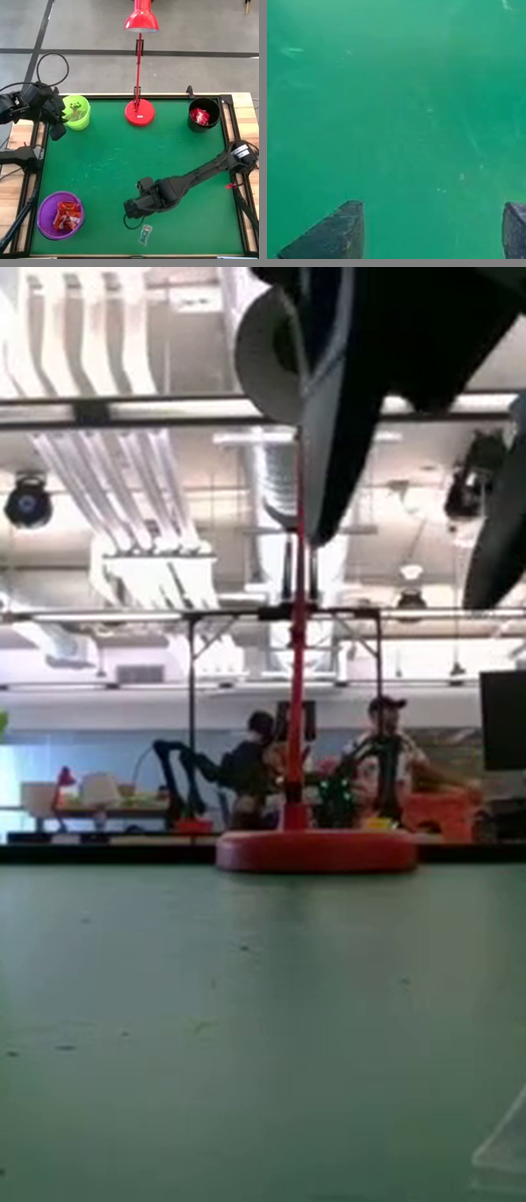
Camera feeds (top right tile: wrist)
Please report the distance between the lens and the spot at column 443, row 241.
22.4 cm
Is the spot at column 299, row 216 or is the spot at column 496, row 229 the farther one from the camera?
the spot at column 299, row 216
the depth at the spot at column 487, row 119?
20.5 cm
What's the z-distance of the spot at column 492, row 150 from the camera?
20.7 cm
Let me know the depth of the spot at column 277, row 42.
23.7 cm
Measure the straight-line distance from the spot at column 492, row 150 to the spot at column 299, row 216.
12.3 cm
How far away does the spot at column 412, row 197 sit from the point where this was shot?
22.6 cm
